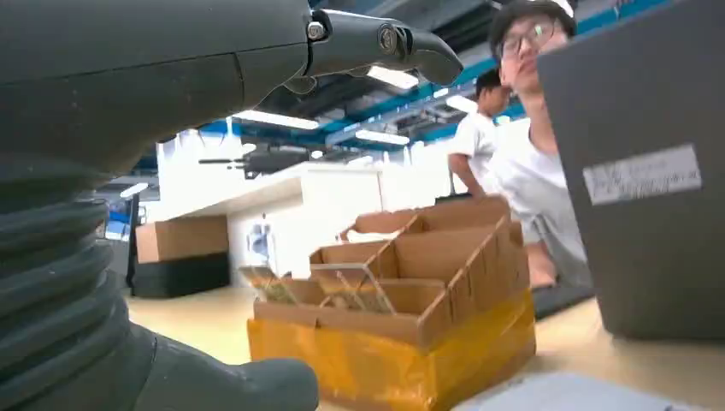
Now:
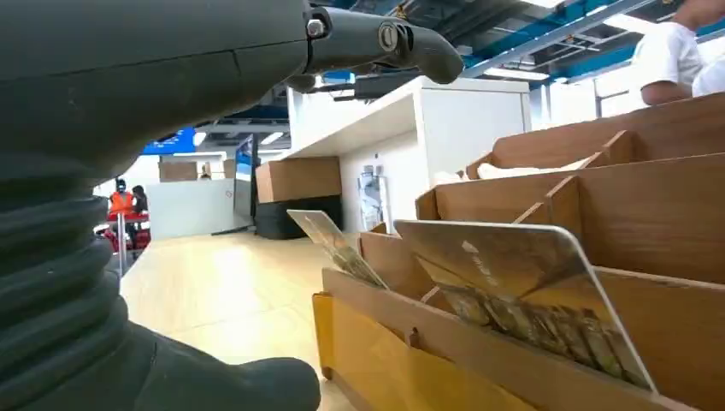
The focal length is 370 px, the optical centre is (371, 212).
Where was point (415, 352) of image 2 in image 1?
[318, 332]
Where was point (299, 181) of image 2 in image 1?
[187, 240]
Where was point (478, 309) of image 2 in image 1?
[344, 302]
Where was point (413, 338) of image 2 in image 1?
[316, 325]
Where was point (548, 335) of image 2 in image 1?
[366, 305]
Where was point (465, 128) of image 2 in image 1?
[339, 199]
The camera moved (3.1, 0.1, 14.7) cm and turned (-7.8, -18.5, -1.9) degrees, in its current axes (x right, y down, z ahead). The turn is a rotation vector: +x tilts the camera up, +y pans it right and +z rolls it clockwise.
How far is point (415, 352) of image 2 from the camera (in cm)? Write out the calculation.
In image 1: (318, 332)
Lens distortion: small
Corrected for the turn = (318, 332) rotated by (7.8, 18.5, 1.9) degrees = (435, 279)
Disparity in y = 279 - 352 = -73 px
Pixels from centre = 279 - 212 = 67 px
Depth = (focal length × move down - pixels from centre × move ahead) / disparity = (370 × 0.1 - 67 × 14.7) / (-73) = (37 - 984.9) / (-73) = -947.9 / (-73) = 13.0 cm
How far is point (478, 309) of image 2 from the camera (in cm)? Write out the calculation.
In image 1: (344, 302)
Lens distortion: small
Corrected for the turn = (344, 302) rotated by (7.8, 18.5, 1.9) degrees = (463, 252)
Disparity in y = 252 - 309 = -57 px
Pixels from centre = 252 - 212 = 40 px
Depth = (focal length × move down - pixels from centre × move ahead) / disparity = (370 × 0.1 - 40 × 14.7) / (-57) = (37 - 588) / (-57) = -551 / (-57) = 9.7 cm
